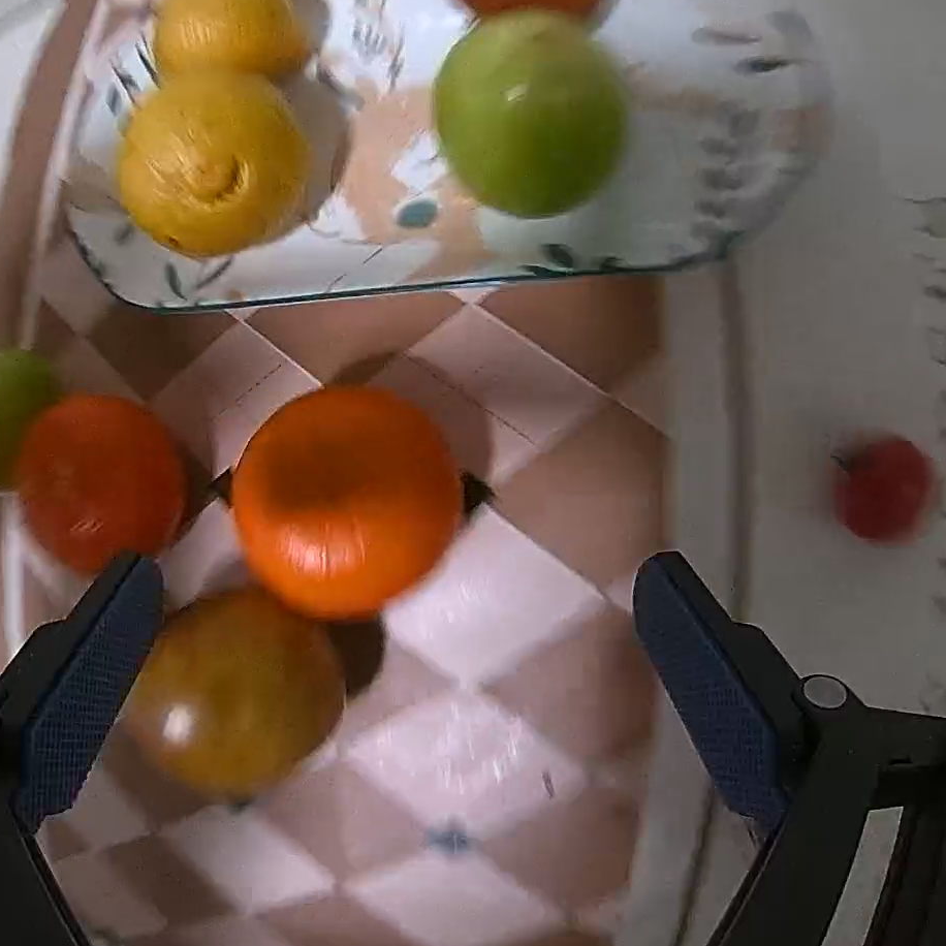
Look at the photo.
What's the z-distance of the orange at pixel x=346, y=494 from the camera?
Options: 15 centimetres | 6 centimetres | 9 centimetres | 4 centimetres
15 centimetres
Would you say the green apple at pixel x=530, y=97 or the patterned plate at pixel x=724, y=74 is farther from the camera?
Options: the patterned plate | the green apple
the patterned plate
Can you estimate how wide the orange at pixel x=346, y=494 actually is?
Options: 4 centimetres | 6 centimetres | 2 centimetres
6 centimetres
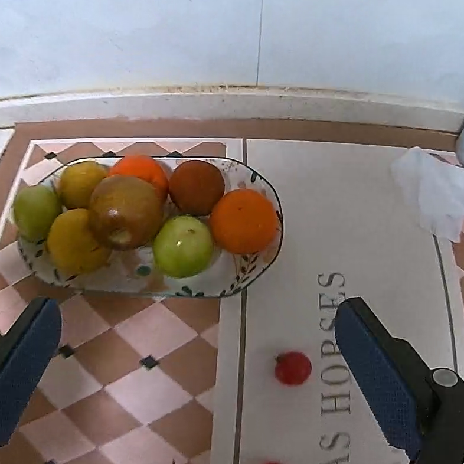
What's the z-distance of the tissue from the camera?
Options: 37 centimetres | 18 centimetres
37 centimetres
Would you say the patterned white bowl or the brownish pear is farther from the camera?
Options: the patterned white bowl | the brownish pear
the patterned white bowl
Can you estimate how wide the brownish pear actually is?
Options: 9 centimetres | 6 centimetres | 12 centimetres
6 centimetres
